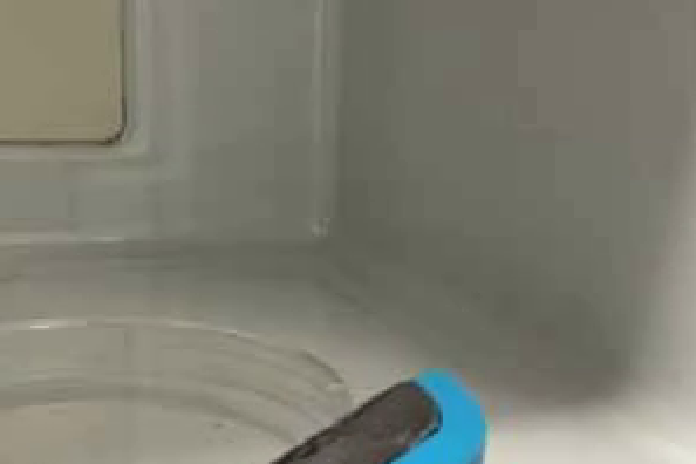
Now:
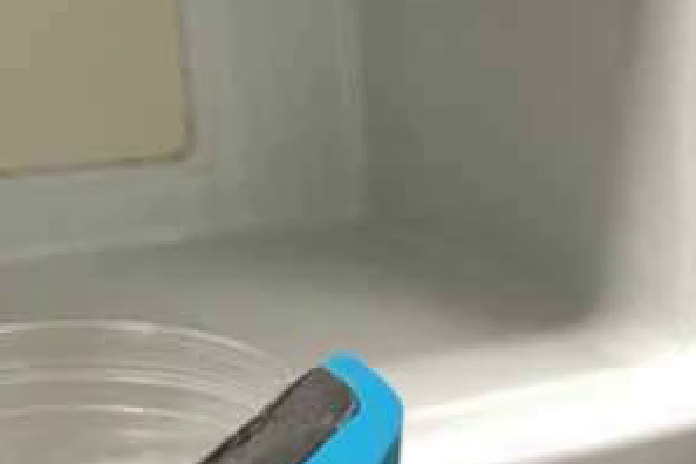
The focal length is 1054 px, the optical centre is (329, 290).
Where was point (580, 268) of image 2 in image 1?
[606, 327]
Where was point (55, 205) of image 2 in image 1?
out of view
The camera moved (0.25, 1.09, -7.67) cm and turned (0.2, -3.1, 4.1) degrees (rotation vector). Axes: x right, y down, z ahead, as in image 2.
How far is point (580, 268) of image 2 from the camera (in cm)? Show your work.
Same point in image 1: (606, 327)
Lens distortion: small
Corrected for the turn = (606, 327) rotated by (-0.2, 3.1, -4.1) degrees = (670, 309)
Shift in x = 670 - 580 = 90 px
Pixels from centre = 670 - 329 = 341 px
Depth = (focal length * move right - pixels from centre * move ahead) / shift = (1054 * 0.25 - 341 * (-7.67)) / 90 = (263.5 - (-2615.47)) / 90 = 2878.97 / 90 = 32.0 cm
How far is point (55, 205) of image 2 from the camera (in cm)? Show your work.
Same point in image 1: out of view, so can't triangulate
Estimated depth ~ 44.2 cm
